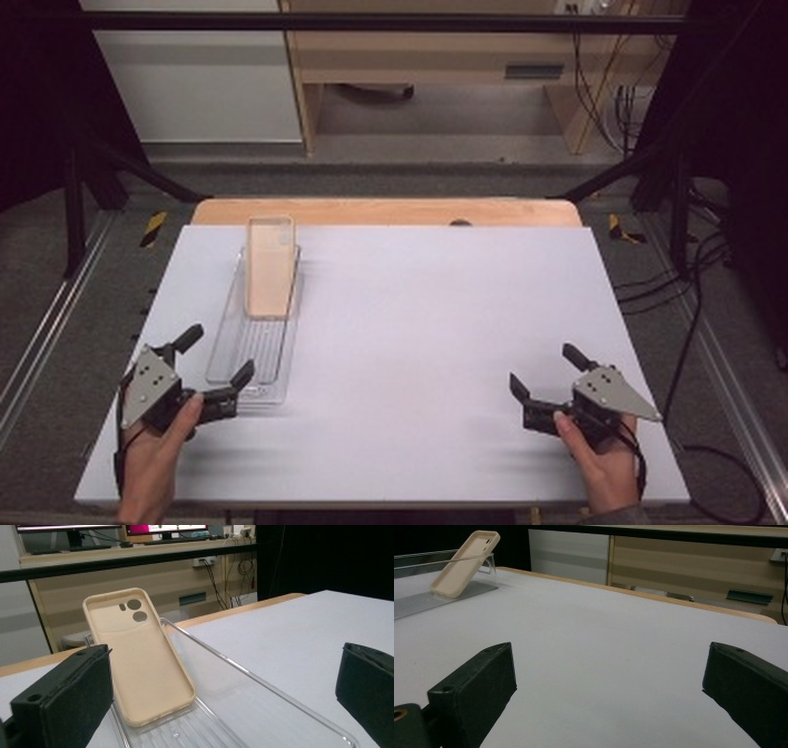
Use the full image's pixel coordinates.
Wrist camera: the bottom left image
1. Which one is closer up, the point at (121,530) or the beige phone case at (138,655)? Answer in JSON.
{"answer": "beige phone case at (138,655)"}
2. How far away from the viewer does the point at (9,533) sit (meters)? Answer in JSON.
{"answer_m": 1.087}
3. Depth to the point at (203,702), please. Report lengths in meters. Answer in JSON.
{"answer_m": 0.267}
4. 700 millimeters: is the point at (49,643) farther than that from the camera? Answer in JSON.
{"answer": true}
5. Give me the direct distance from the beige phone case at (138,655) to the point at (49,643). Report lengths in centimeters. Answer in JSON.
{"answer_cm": 126.5}
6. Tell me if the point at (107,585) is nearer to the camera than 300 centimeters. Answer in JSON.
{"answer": true}
